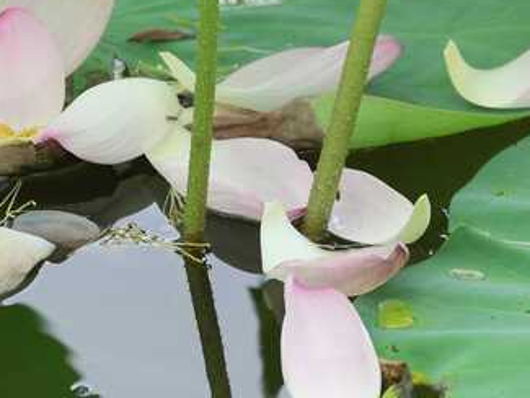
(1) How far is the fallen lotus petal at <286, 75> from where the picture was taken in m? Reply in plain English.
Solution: It's roughly 0.932 m from the lens.
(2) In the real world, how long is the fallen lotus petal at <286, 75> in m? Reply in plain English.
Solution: 0.088 m, roughly.
